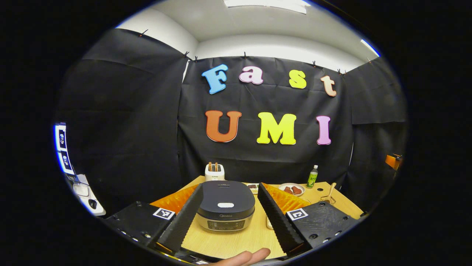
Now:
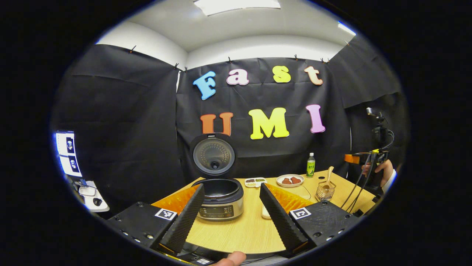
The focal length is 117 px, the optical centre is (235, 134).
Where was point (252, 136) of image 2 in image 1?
[258, 140]
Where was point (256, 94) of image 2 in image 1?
[268, 96]
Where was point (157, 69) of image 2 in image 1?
[165, 56]
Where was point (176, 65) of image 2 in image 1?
[186, 54]
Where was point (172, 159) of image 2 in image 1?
[169, 154]
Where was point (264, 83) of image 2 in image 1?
[278, 86]
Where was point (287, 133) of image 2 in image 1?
[293, 142]
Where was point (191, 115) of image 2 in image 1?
[196, 108]
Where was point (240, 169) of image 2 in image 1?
[242, 173]
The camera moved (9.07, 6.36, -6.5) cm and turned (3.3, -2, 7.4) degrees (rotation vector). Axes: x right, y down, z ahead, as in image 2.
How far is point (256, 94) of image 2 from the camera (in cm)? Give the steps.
In image 1: (268, 96)
Lens distortion: too large to triangulate
Estimated depth ≈ 106.7 cm
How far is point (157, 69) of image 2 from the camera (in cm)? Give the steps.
In image 1: (165, 56)
Lens distortion: too large to triangulate
Estimated depth ≈ 84.7 cm
